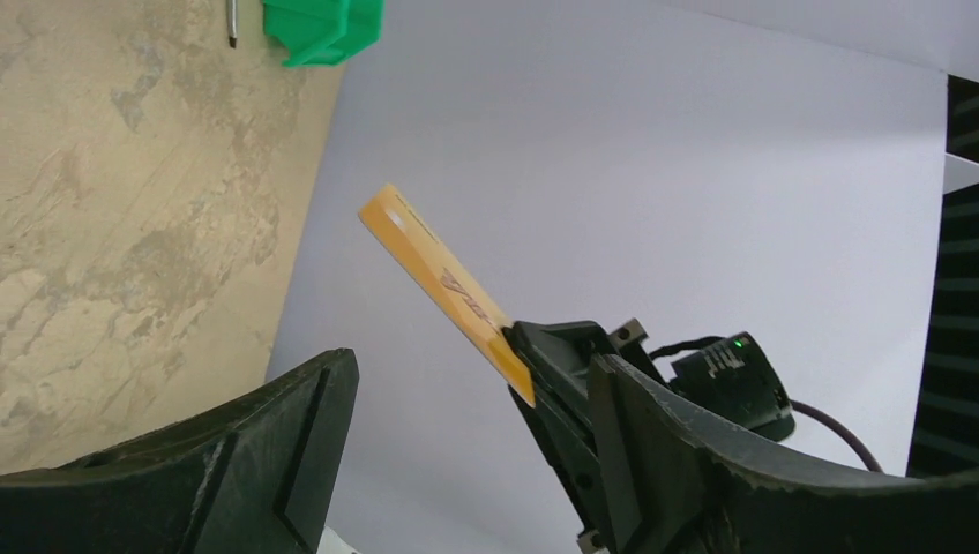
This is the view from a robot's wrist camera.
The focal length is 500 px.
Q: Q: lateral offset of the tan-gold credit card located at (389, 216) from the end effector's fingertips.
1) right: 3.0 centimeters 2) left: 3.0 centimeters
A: 2
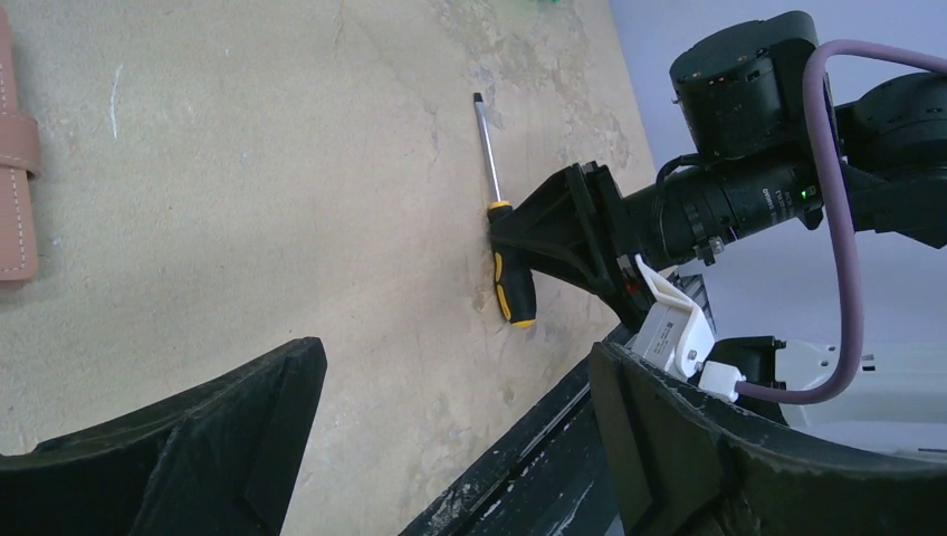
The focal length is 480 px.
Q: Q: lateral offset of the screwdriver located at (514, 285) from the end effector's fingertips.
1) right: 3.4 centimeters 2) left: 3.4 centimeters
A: 1
